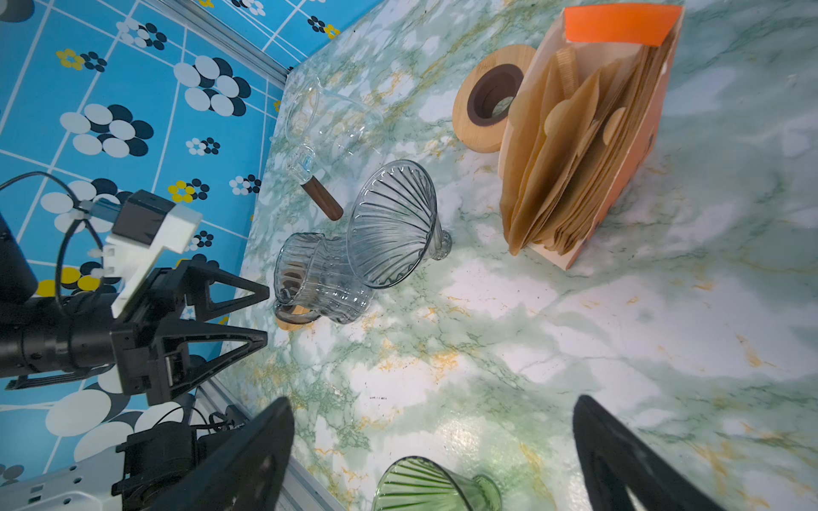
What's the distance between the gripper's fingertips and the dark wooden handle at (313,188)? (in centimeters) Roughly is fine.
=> about 33 centimeters
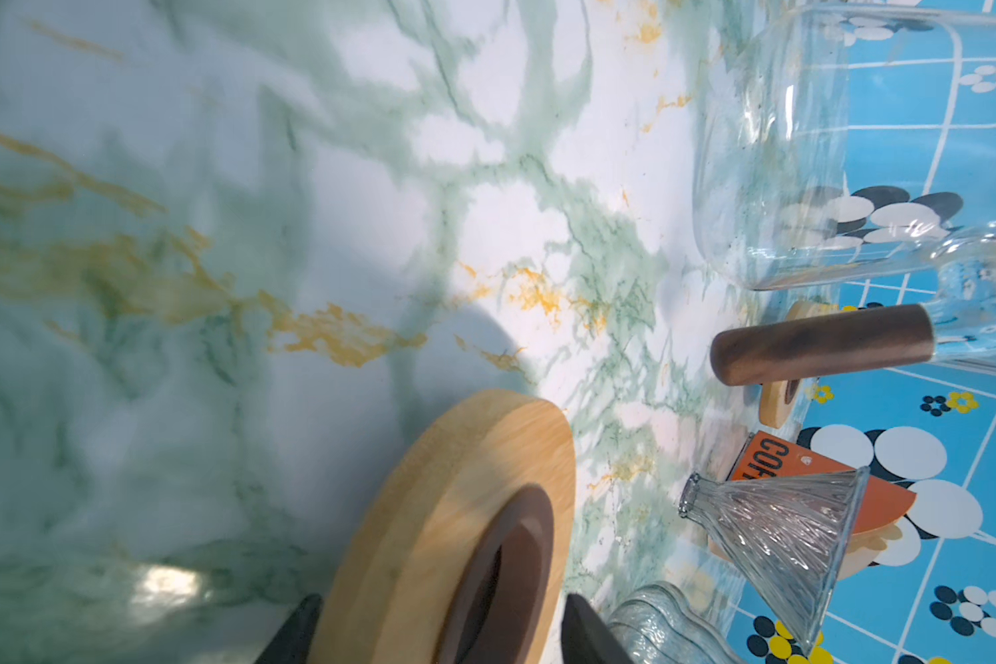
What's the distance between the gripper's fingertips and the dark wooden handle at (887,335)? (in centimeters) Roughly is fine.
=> about 18 centimeters
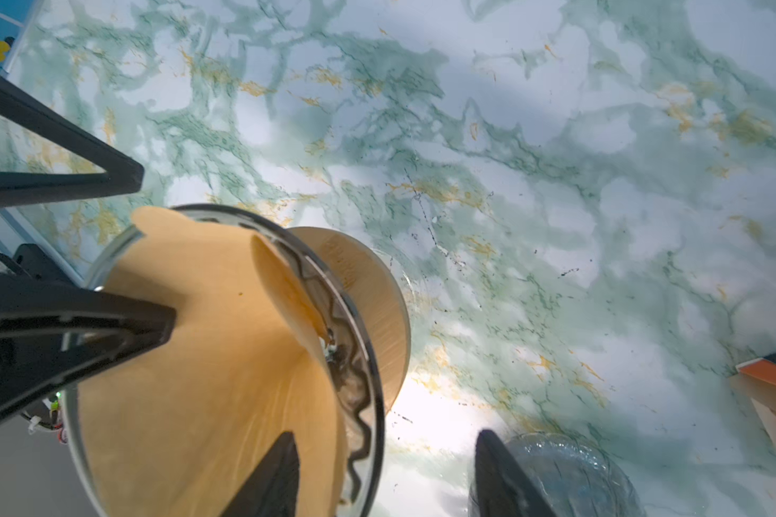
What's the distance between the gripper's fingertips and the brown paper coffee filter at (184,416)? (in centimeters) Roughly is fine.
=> about 8 centimeters
